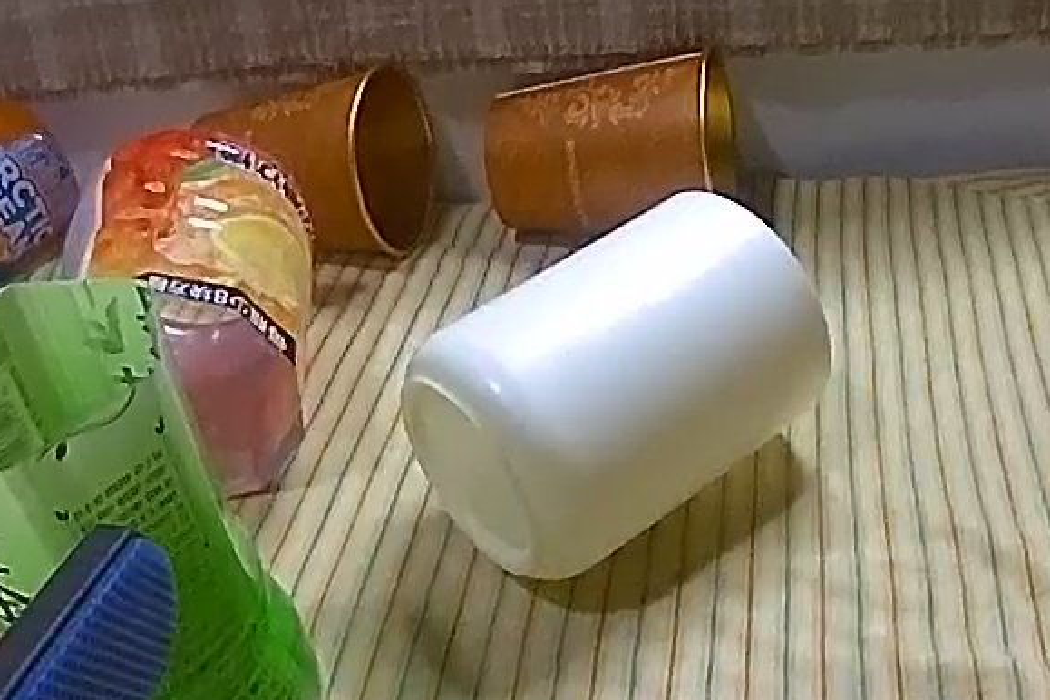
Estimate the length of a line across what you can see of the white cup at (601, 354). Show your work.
True size ≈ 6.6 cm
Edge pixels: (544, 273), (695, 490)
Apparent size = √((695 - 544)² + (490 - 273)²) = 264 px
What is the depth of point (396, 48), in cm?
42.2
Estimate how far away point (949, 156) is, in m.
0.440
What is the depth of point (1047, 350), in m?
0.340
